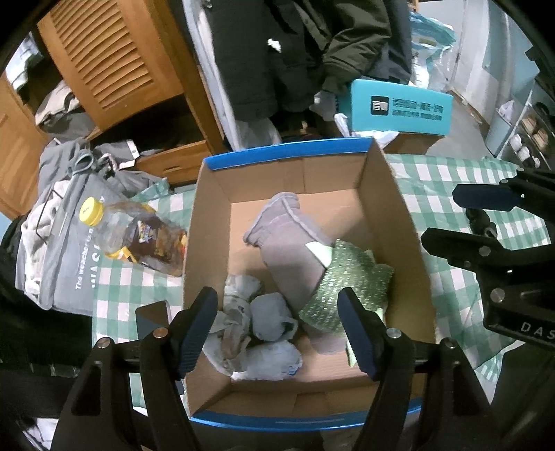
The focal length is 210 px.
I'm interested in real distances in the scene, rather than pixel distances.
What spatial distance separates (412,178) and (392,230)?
181 millimetres

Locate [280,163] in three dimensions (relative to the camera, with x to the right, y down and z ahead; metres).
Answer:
(0.005, -0.093, 0.272)

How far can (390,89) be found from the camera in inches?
14.59

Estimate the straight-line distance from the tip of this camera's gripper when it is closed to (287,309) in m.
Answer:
0.111

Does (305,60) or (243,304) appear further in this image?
(305,60)

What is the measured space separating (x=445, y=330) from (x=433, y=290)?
66 millimetres

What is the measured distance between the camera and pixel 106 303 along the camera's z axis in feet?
0.996

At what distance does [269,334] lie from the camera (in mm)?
216

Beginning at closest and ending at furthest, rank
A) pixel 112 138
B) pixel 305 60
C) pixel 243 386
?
1. pixel 243 386
2. pixel 305 60
3. pixel 112 138

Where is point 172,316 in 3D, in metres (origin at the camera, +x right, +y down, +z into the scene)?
(-0.167, 0.133, 0.294)

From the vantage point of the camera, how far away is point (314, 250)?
0.803ft

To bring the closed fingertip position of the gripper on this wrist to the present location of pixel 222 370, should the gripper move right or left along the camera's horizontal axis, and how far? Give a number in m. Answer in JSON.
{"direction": "left", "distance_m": 0.052}

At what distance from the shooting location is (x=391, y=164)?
1.088ft

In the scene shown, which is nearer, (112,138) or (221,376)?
(221,376)

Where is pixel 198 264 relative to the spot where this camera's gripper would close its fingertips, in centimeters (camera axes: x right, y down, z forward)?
(-8.6, -0.1, 9.3)

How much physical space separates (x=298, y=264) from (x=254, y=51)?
18.13 inches

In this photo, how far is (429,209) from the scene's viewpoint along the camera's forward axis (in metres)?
0.299

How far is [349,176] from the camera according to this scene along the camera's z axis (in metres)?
0.298

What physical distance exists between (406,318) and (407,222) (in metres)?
0.105

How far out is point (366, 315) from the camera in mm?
82

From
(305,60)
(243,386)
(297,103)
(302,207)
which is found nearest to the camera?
(243,386)

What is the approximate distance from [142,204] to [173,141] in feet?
2.744

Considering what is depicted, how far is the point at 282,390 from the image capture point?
0.735ft

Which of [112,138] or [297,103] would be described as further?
[112,138]

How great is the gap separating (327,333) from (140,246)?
0.239m

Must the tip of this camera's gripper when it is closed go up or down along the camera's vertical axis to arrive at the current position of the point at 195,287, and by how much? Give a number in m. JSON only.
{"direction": "down", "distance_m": 0.022}

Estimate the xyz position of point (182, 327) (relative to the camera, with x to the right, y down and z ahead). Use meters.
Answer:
(-0.038, 0.038, 0.075)
